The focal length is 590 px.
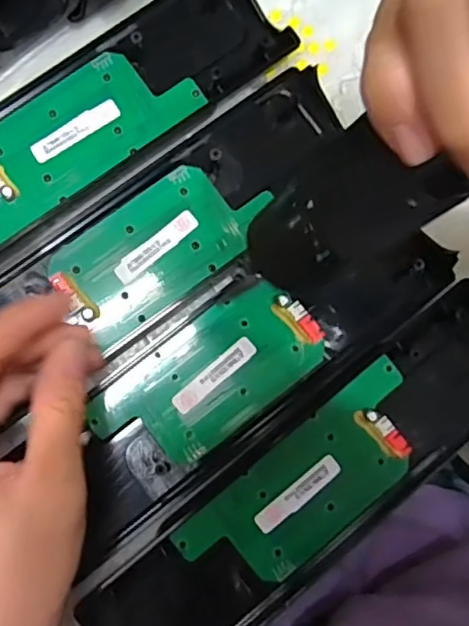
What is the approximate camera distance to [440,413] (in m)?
0.320

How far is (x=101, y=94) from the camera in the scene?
0.987ft

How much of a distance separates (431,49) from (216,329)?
187 millimetres

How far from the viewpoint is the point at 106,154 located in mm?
300

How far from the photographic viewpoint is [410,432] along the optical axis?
1.030 feet

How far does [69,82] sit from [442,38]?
0.735 feet

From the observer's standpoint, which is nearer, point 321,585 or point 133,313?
point 133,313

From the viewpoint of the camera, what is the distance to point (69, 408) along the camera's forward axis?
21.0cm

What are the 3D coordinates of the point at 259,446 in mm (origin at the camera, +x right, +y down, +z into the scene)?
(10, 65, 290)

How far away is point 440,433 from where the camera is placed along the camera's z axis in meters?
0.320

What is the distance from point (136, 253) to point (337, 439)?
136 mm

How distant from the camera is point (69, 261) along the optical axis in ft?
0.940

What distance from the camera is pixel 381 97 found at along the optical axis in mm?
139

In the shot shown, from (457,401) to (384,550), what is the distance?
0.130 metres

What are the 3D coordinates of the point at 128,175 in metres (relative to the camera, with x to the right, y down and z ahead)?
(-0.058, -0.073, 0.310)

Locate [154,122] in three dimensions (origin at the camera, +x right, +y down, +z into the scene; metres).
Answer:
(-0.044, -0.098, 0.306)

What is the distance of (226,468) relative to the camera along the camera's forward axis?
11.26 inches

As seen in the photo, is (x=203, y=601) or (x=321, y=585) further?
(x=321, y=585)

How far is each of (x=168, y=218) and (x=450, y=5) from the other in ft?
0.635

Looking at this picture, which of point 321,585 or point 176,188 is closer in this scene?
point 176,188

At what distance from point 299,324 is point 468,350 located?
9.2 centimetres
